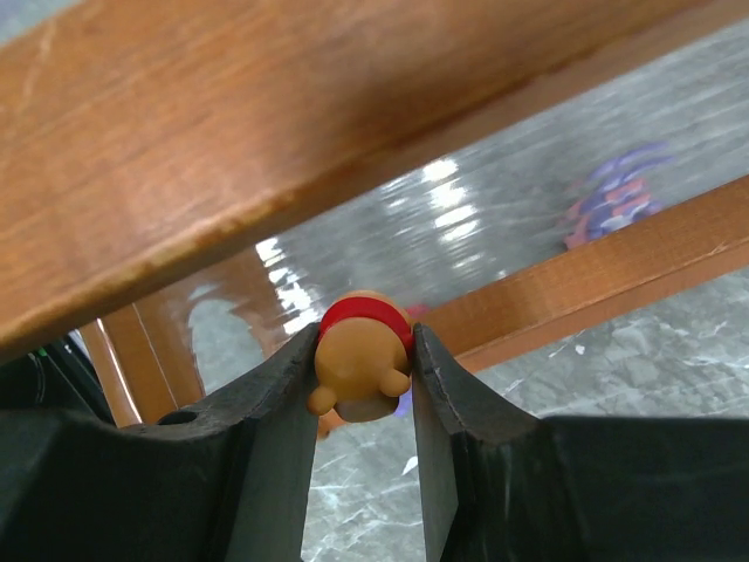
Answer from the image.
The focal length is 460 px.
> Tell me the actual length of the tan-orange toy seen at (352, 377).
Around 3.8 cm
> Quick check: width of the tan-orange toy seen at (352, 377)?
Around 2.6 cm
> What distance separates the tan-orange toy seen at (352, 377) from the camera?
Around 11.9 cm
